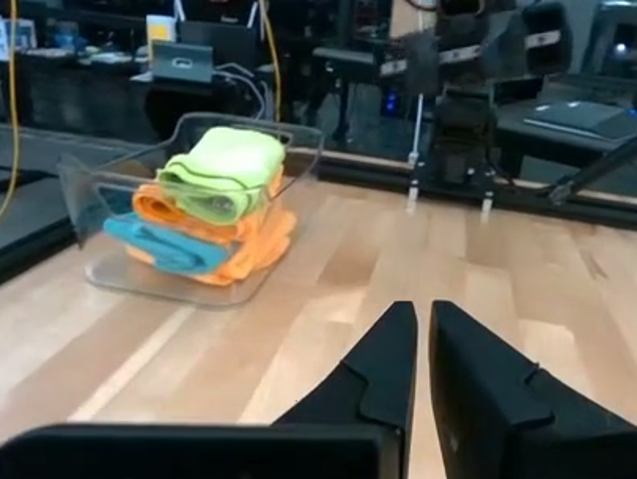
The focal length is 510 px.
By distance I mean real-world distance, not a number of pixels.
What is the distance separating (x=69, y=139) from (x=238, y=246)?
370.1 cm

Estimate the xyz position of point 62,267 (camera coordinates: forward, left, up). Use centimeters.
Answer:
(48.4, 22.8, -2.5)

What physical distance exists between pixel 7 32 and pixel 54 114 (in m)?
1.413

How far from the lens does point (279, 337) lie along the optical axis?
1.326 feet

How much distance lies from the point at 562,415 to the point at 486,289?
1.504ft

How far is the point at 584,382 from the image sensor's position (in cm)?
36.8

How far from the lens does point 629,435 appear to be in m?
0.034

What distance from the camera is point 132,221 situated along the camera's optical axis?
438mm

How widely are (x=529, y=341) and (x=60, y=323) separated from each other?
0.372 m

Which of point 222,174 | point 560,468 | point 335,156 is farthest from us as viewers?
point 335,156

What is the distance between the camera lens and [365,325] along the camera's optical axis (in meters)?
0.426

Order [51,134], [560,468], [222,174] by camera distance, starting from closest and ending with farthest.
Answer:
1. [560,468]
2. [222,174]
3. [51,134]

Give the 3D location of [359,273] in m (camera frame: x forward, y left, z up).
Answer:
(0.509, -0.042, -0.034)

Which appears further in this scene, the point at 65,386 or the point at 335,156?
the point at 335,156

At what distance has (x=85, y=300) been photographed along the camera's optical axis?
0.437 metres

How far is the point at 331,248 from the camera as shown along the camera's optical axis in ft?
1.833

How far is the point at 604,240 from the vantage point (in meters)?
0.633

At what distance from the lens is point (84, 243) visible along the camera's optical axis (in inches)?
17.94

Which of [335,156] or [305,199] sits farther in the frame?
[335,156]

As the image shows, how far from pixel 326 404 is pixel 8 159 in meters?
3.696

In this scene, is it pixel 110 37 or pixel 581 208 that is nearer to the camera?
pixel 581 208

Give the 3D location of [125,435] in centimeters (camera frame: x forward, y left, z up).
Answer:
(3.7, 1.3, -1.4)

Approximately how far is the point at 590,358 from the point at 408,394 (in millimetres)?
401
